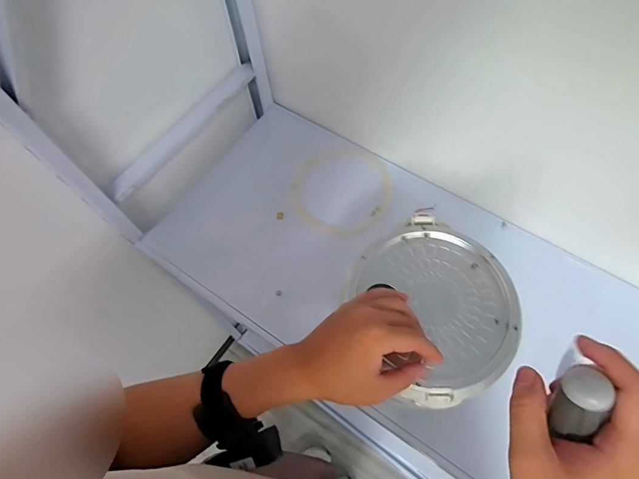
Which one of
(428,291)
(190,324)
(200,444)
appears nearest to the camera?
(200,444)

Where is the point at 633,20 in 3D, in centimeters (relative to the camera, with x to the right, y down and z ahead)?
(50.4, -35.2, 62.2)

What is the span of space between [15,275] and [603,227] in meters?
0.983

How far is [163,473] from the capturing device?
0.307m

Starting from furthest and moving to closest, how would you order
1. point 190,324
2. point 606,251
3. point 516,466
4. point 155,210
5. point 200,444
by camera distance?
point 190,324, point 155,210, point 606,251, point 200,444, point 516,466

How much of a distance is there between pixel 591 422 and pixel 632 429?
20 millimetres

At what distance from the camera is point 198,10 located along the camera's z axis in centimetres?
64.3

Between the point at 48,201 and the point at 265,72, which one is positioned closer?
the point at 48,201

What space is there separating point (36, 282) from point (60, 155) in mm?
242

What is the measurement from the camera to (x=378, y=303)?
405mm

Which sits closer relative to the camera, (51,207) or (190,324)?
(51,207)

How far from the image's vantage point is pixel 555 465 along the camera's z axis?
0.774ft

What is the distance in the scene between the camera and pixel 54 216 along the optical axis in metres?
0.630

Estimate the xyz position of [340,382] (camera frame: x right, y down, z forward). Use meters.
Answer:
(0.019, 0.130, 0.361)

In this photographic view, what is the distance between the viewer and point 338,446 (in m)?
1.409

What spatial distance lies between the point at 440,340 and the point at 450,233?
0.426 ft

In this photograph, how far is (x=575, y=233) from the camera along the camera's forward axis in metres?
0.702

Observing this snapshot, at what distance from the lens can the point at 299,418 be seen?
146.4 cm

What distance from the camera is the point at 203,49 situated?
68.9 cm

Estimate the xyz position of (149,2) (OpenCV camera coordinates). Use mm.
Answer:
(-240, -336, 569)

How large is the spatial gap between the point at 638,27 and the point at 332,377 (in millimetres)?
728

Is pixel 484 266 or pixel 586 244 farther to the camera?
pixel 586 244

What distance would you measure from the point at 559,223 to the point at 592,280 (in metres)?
0.113
